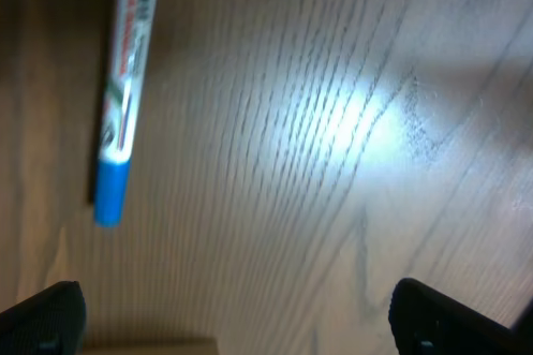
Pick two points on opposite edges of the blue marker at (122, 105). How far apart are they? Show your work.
Real span ≈ 1.6 cm
Edges: (104, 103), (139, 108)
Span in pixels = √((139 - 104)² + (108 - 103)²) = 35 px
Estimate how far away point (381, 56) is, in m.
0.185
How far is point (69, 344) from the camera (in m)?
0.089
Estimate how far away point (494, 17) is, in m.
0.185
